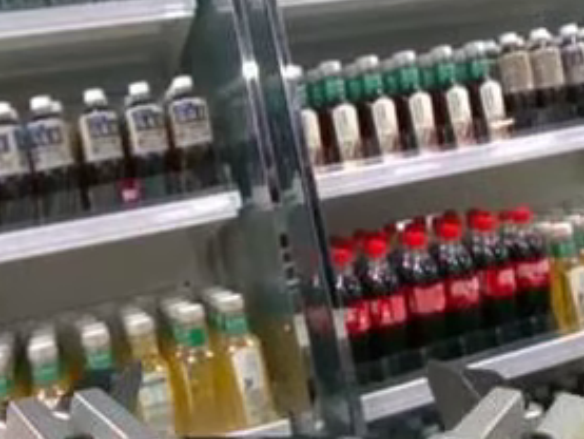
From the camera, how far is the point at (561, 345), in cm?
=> I'd say 120.9 cm.
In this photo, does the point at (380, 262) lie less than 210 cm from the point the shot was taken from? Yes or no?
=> yes
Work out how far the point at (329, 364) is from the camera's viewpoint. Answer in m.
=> About 1.005 m from the camera.
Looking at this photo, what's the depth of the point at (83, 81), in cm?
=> Approximately 120.9 cm.
